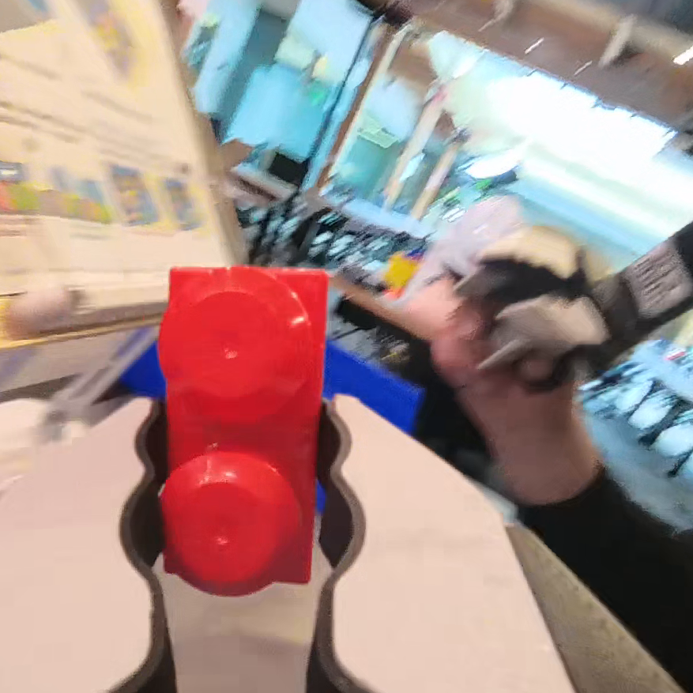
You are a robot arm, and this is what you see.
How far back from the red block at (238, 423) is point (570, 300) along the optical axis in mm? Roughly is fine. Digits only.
333
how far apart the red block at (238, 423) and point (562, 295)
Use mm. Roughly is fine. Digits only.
369
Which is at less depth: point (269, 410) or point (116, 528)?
point (116, 528)
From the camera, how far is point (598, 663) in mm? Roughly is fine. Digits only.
72
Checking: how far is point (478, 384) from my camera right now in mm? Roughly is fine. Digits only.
447
